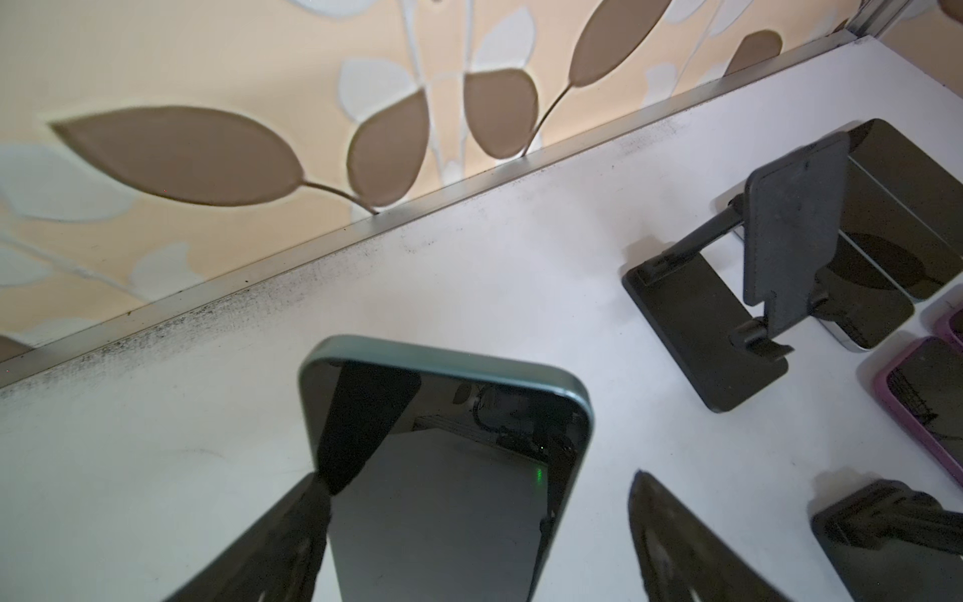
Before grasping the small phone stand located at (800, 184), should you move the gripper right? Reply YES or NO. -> YES
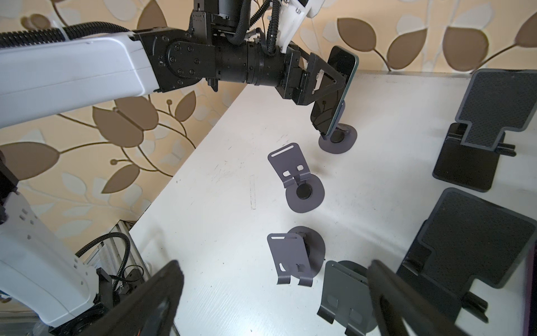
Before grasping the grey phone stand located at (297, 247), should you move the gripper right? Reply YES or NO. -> YES
